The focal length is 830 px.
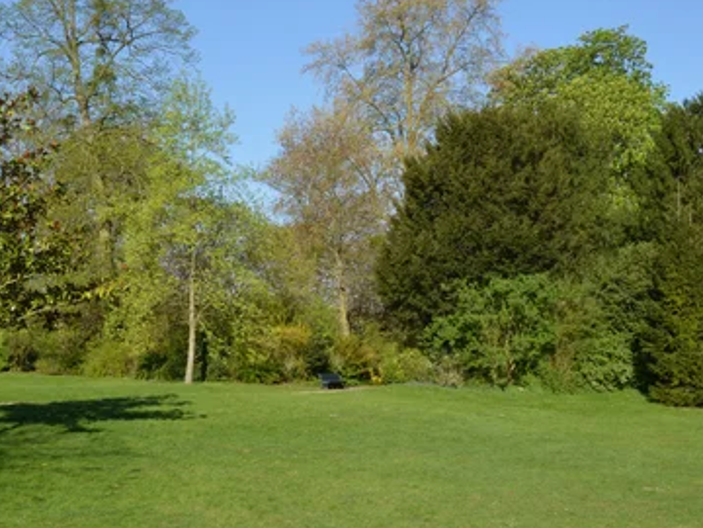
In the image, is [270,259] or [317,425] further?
[270,259]

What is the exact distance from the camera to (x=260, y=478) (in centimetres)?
1373

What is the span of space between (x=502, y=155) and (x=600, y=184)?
5745mm

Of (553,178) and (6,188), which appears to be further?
(553,178)

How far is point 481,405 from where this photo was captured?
89.1 ft

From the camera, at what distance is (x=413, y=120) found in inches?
1638

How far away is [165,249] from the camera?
31.6 m

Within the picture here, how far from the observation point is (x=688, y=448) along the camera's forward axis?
19680 millimetres

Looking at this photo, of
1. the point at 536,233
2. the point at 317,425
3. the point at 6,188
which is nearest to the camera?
the point at 6,188

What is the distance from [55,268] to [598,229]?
2450cm

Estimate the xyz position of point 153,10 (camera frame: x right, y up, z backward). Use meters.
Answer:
(-9.20, 11.74, -39.21)

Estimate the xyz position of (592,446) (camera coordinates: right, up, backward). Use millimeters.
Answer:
(5669, -4290, -19268)

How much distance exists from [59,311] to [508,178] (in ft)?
67.8

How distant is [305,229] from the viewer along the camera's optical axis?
3966 cm

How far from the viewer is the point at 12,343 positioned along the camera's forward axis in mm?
40379

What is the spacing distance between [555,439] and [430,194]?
50.7 ft

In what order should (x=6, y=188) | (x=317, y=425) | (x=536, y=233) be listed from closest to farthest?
(x=6, y=188), (x=317, y=425), (x=536, y=233)

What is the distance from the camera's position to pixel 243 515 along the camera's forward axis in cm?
1110

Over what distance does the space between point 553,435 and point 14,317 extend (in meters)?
13.3

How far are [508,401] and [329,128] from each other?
17316mm

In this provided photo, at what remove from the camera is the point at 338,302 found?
4126cm

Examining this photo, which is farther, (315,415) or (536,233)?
(536,233)

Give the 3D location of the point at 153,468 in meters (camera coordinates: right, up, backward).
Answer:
(-3.37, -3.47, -14.09)
